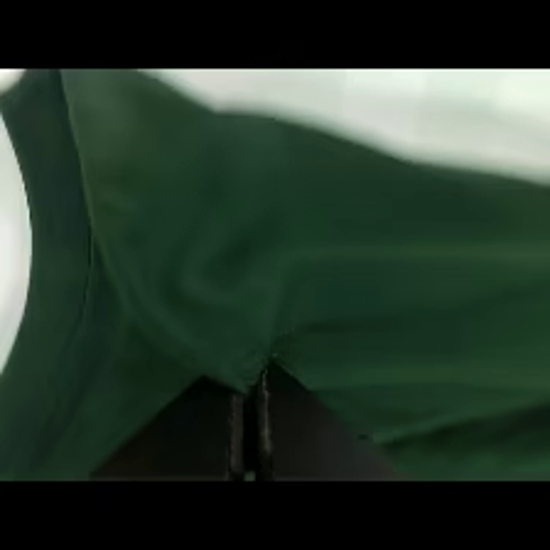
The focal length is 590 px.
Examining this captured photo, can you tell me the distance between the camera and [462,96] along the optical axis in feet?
0.878

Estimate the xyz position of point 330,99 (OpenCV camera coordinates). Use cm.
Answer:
(3.1, -7.8, 24.9)

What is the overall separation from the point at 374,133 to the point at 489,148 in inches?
2.39

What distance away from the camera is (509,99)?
274 mm

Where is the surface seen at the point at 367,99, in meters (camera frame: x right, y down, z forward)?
(0.048, -0.080, 0.255)

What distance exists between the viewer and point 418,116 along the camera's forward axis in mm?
264

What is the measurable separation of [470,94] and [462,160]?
0.097 ft

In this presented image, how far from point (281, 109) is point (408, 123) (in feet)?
0.199

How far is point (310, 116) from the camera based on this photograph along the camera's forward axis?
0.813ft

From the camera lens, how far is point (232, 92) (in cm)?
23.6

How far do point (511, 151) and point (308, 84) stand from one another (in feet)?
0.353

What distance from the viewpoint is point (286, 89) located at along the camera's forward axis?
24.2cm

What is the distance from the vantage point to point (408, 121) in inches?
10.34

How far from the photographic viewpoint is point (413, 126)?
0.865 feet

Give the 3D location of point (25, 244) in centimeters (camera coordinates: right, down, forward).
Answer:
(-8.9, -1.5, 22.7)

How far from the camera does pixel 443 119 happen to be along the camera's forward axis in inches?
10.52
